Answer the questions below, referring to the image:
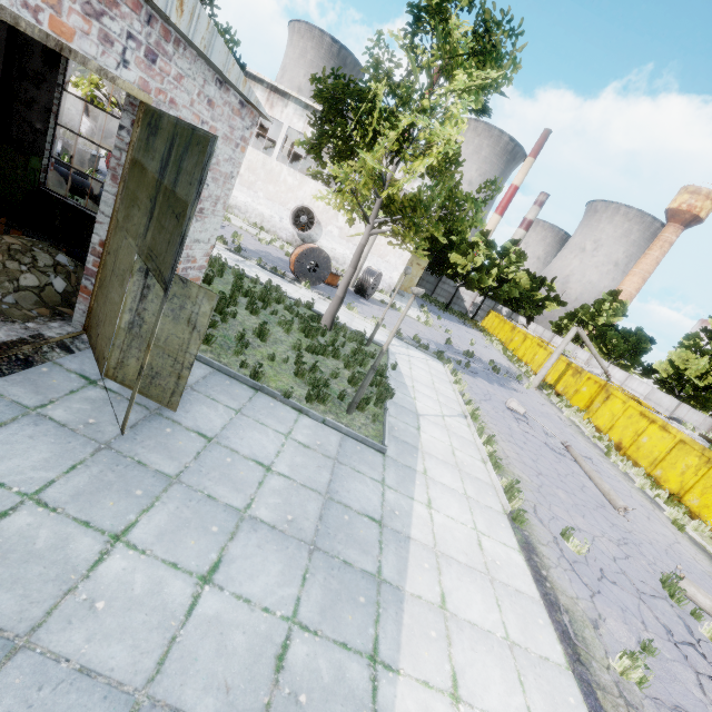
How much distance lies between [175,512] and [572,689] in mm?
5606

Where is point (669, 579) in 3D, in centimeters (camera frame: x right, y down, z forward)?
(715, 510, 813)

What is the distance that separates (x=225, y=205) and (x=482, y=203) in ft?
25.9

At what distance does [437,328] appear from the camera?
27891mm

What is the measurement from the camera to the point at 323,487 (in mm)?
5820

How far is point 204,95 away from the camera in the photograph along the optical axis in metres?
6.21

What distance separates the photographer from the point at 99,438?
465 centimetres

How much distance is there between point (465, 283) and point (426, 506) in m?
41.1

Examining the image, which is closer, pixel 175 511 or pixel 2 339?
pixel 175 511

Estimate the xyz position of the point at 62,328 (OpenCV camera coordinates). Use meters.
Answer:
(-5.04, -0.47, 6.12)

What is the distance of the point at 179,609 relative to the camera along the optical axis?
340 centimetres

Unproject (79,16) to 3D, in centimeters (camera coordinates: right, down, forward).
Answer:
(-298, -366, 384)

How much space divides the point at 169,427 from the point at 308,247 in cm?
1440

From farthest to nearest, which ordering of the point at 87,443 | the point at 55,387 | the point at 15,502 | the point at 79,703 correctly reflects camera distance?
the point at 55,387 → the point at 87,443 → the point at 15,502 → the point at 79,703

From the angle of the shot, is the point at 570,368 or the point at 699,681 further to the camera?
the point at 570,368

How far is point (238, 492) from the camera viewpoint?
494 centimetres

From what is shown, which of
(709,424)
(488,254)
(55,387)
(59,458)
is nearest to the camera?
(59,458)

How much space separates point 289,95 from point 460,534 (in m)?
31.1

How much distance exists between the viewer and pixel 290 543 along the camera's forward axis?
461cm

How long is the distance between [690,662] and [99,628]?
917 cm

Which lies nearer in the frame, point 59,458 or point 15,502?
point 15,502

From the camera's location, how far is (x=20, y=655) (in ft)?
8.75

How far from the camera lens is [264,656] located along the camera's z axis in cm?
338
